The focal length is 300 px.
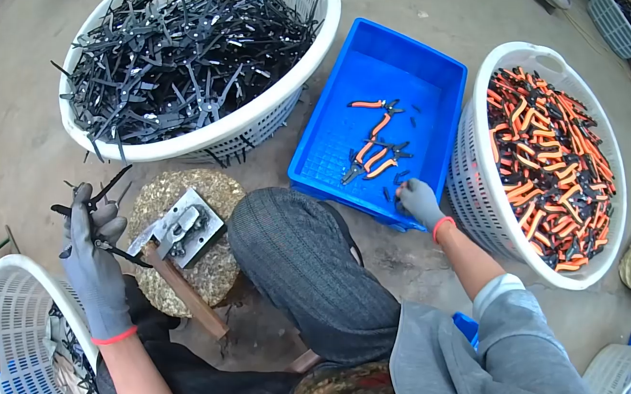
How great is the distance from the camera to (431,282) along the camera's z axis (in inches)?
30.03

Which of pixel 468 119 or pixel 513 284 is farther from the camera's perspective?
pixel 468 119

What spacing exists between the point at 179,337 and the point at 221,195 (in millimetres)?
501

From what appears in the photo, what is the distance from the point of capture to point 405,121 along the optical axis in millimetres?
830

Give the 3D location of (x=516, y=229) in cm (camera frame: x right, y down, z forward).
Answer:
(38.8, 4.8, 47.2)

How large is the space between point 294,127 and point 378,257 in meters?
0.424

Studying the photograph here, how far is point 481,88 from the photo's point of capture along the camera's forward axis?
51.5 centimetres

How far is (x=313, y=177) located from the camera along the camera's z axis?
30.58 inches

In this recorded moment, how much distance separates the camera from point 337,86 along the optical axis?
827 mm

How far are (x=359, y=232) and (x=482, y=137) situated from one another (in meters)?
0.404

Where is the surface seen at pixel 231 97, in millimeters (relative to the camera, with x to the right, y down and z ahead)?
(-166, -203, 552)

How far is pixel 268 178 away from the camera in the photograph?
76.3 cm

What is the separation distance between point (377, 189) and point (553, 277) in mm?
510

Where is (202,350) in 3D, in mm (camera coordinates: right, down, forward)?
(-317, 415, 691)

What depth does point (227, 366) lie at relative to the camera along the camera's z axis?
2.338 ft

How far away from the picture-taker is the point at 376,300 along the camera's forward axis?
1.183ft

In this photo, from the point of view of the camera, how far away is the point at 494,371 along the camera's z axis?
0.705ft

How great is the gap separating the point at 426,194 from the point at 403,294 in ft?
1.106

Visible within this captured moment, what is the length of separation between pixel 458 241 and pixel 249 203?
13.38 inches
